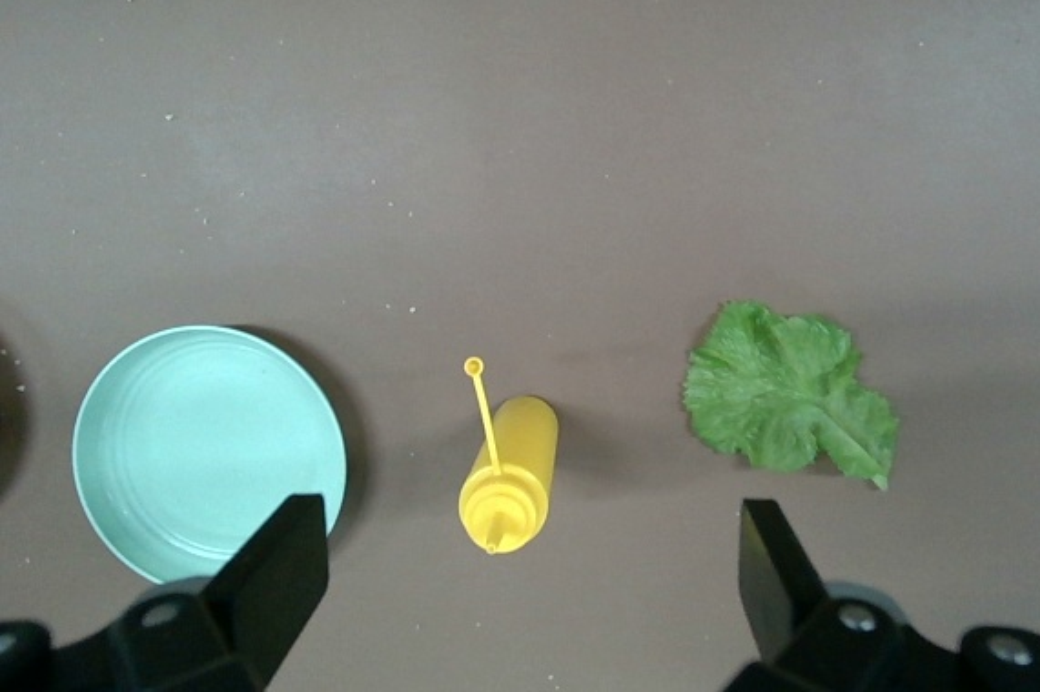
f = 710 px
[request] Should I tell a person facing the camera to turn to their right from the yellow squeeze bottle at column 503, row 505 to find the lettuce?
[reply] no
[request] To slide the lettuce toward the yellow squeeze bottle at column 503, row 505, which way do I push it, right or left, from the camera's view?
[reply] left
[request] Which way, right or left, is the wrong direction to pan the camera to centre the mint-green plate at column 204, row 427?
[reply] right
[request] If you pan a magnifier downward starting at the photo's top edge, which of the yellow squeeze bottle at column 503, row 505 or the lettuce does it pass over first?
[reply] the lettuce
